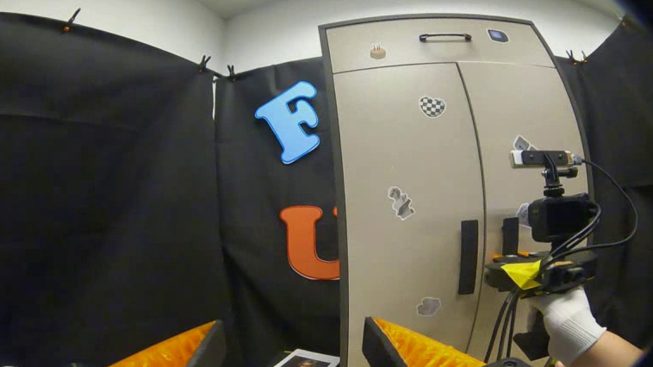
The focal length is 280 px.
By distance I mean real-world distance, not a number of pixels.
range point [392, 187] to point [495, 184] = 20.3 cm.
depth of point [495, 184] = 44.9 cm.
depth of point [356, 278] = 49.6 cm.
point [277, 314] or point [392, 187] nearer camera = Point [392, 187].
